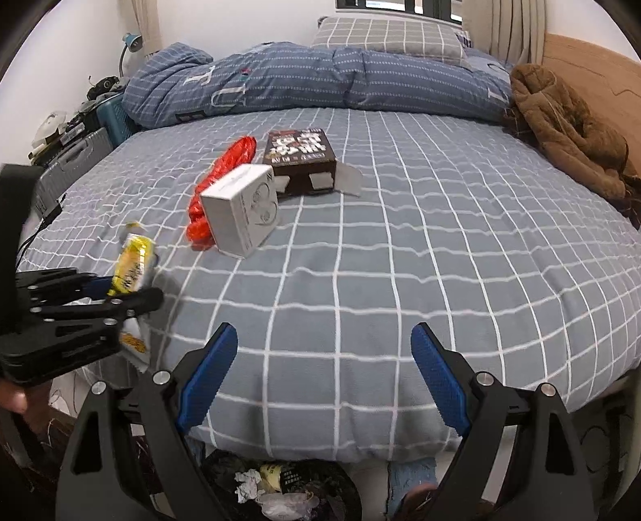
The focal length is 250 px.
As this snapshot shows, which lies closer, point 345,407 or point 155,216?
point 345,407

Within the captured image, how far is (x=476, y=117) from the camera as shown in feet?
2.25

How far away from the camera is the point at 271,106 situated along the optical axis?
0.72 meters

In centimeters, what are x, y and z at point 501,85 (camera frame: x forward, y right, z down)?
(57.2, 67.5, -66.4)

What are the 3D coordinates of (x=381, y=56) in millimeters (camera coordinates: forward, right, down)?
(594, 194, -666)

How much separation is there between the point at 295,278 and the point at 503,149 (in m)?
0.65

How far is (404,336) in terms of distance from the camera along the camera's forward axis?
17.2cm

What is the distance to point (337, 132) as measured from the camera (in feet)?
1.71

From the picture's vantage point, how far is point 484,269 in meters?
0.22

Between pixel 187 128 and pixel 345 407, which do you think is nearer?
pixel 345 407

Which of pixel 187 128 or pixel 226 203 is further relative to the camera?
pixel 187 128

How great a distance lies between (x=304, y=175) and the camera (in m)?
0.29

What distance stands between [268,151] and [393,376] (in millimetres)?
301

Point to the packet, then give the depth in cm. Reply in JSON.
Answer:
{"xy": [132, 261], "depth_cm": 16.4}

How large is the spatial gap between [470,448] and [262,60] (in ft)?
3.15

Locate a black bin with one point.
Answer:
(280, 488)

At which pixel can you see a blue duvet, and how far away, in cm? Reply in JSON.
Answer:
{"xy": [300, 82], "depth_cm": 64.5}

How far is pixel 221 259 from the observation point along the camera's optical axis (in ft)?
0.78

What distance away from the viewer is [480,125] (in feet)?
2.13

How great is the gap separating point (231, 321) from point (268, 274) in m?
0.06

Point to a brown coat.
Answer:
(572, 131)
